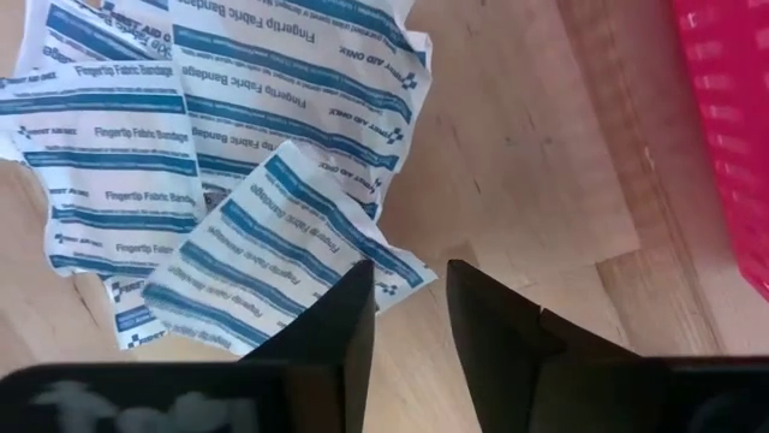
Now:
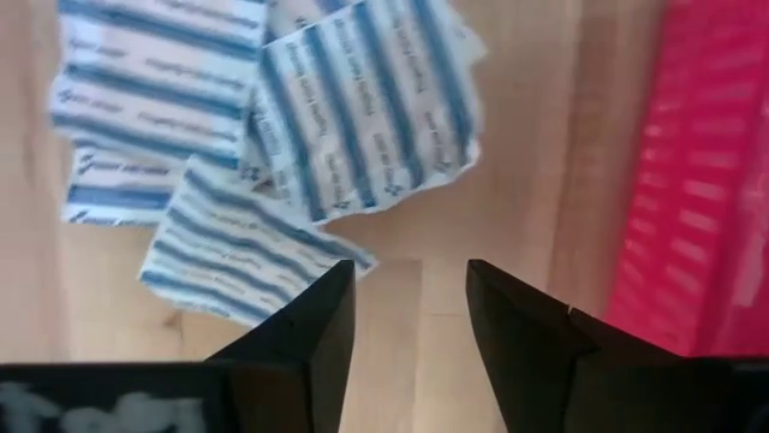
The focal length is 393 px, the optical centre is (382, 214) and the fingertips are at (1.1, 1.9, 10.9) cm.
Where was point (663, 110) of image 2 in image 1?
out of view
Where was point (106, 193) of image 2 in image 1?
[142, 310]
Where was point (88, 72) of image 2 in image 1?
[69, 215]
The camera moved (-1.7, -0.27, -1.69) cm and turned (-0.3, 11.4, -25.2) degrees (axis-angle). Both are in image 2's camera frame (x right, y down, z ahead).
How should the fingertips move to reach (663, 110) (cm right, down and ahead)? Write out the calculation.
Match in image 1: out of view, so can't triangulate
Estimated depth ≈ 11.3 cm
Right of the camera = (x - centre x) * depth / focal length = (663 - 382) * 11.3 / 393 = 8.1 cm
Down from the camera = (y - centre y) * depth / focal length = (110 - 214) * 11.3 / 393 = -3.0 cm
Offset = (right, down, depth) - fingertips = (8.1, -3.0, 11.3) - (1.1, 1.9, 10.9) = (7.0, -4.9, 0.4) cm
Is that point where the fingertips would close? no
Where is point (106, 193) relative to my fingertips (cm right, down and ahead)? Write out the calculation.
Match in image 1: (142, 310)
Lens distortion: small
Without the rotation = (142, 310) rotated by (0.3, -11.4, 25.2) degrees = (-2, 175)
Parallax in x = -2 - 106 = -108 px
Pixels from centre = -2 - 382 = -384 px
Depth = (focal length * move right - pixels from centre * move ahead) / parallax = (393 * (-1.7) - (-384) * (-1.69)) / (-108) = (-668.1 - 648.96) / (-108) = -1317.06 / (-108) = 12.2 cm
Right of the camera = (x - centre x) * depth / focal length = (106 - 382) * 12.2 / 393 = -8.6 cm
Down from the camera = (y - centre y) * depth / focal length = (193 - 214) * 12.2 / 393 = -0.7 cm
Offset = (right, down, depth) - fingertips = (-8.6, -0.7, 12.2) - (1.1, 1.9, 10.9) = (-9.7, -2.6, 1.3) cm
Is that point where the fingertips would close? no
